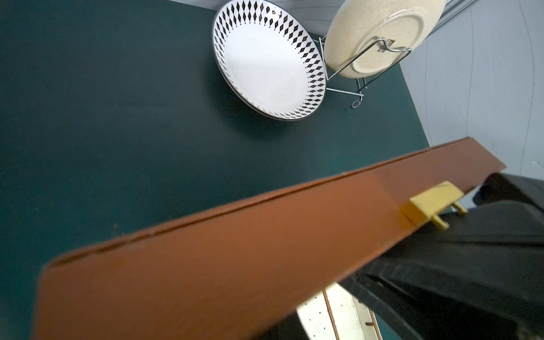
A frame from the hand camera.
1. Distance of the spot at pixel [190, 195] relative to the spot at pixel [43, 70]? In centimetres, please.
19.7
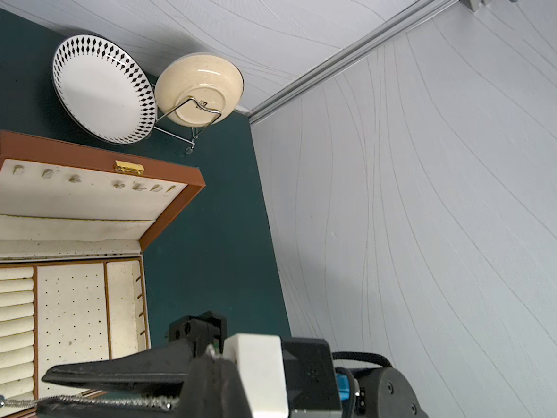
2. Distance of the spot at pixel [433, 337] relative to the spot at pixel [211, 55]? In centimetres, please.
66.6
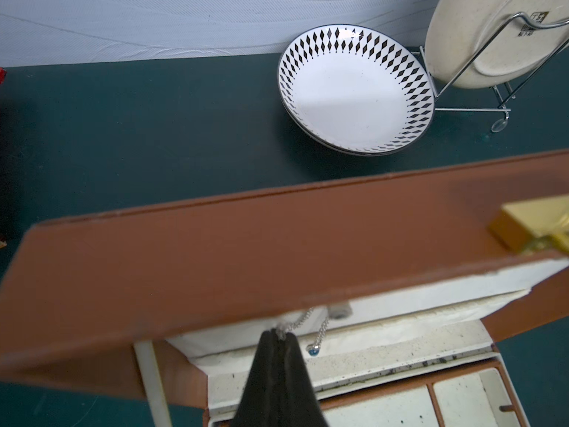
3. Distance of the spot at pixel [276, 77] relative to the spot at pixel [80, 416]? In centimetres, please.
40.7
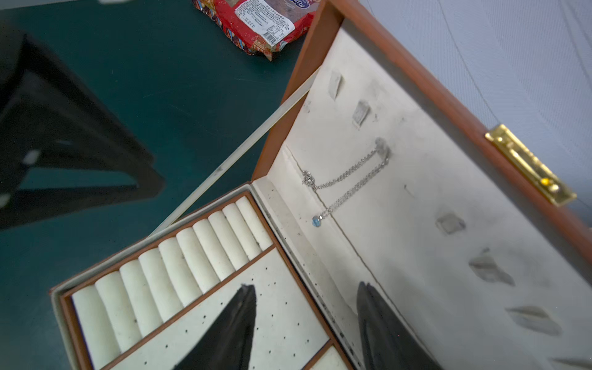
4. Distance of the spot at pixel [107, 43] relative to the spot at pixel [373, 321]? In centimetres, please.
50.9
